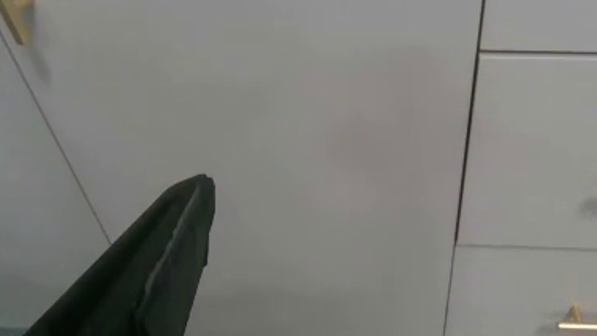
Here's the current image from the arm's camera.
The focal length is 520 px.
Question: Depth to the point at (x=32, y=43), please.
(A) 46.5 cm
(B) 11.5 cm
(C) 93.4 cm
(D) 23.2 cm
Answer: A

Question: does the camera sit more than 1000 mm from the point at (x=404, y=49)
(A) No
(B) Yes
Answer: A

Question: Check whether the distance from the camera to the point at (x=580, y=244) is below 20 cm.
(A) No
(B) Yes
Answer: A

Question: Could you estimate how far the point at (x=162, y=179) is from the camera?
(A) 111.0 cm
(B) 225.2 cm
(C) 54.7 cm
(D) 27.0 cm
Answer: C

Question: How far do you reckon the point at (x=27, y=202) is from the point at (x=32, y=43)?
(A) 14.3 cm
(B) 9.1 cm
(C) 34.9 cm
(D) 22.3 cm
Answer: D

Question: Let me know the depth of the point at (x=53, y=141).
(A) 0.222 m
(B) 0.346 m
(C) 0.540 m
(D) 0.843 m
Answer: C

